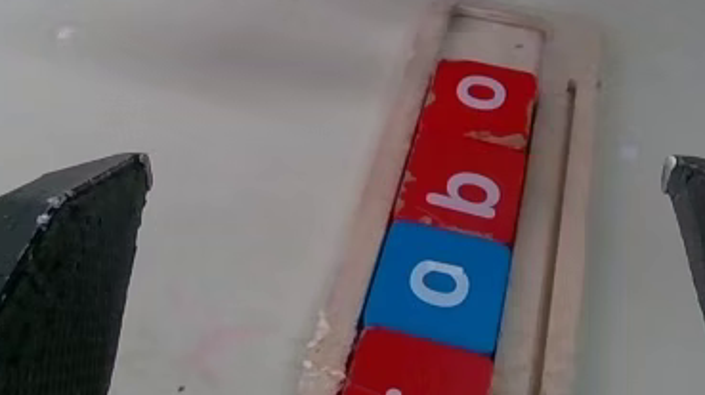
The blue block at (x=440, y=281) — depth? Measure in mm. about 177 mm
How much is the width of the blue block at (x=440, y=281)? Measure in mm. about 30 mm
